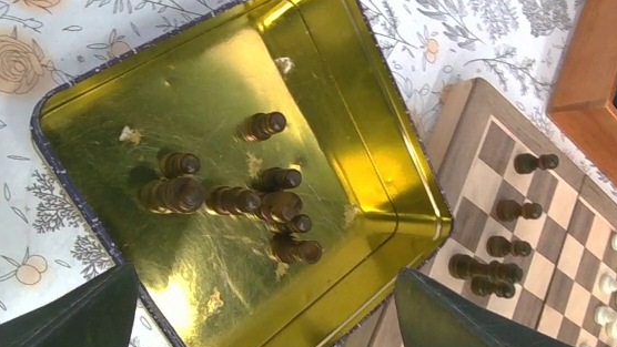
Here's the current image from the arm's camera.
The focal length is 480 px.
### Identify whether the gold tray @ (137,134) is left or right of the gripper in the image.
left

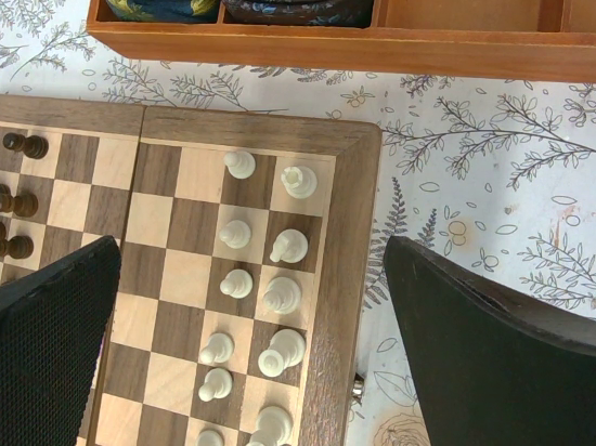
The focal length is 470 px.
### Identify whether the cream men @ (282,294) is left or right of the gripper in the image.
right

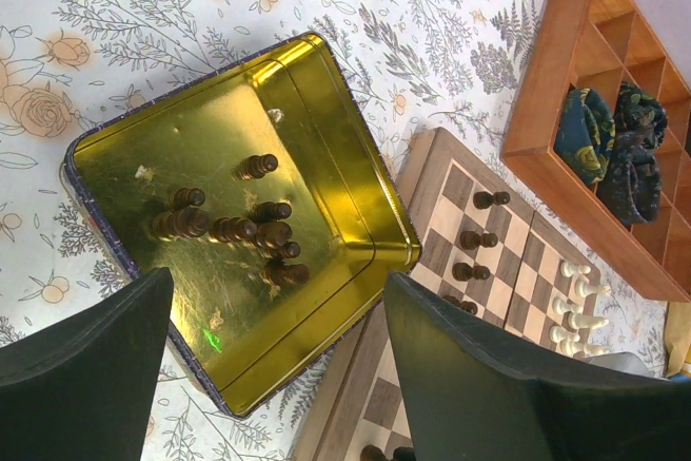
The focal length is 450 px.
### Identify whether the gold tray @ (154,165) is left or right of the gripper in the image.
left

